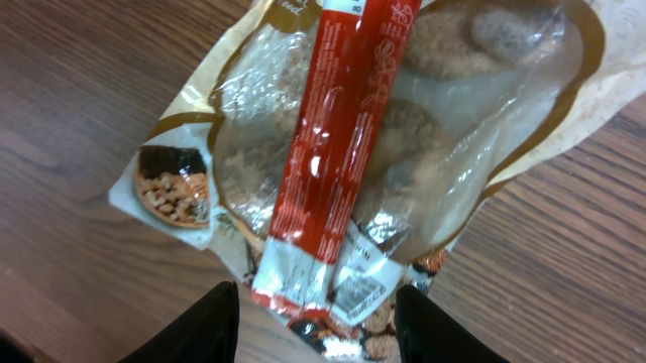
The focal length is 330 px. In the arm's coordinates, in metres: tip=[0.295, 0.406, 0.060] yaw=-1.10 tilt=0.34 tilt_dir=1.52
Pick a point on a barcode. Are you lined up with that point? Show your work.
Barcode: pixel (359, 290)
Going straight down, the gripper lands at: (343, 252)
Gap right in the image ~ 0.005 m
Gap up in the image ~ -0.018 m
Image right, in the arm's axes = (cos(yaw), sin(yaw)) = (cos(-1.10), sin(-1.10)) = (0.454, -0.891)
Image up, in the arm's axes = (-sin(yaw), cos(yaw)) = (0.891, 0.454)
Move = gap right * image right + gap up * image up = 0.005 * (0.454, -0.891) + (-0.018) * (0.891, 0.454) = (-0.014, -0.013) m
Target = tip + move = (0.295, 0.406) + (-0.014, -0.013) = (0.281, 0.393) m
Distance to move = sqrt((-0.014)**2 + (-0.013)**2) = 0.019 m
Lined up (within 0.02 m)? 0.019 < 0.02, so yes
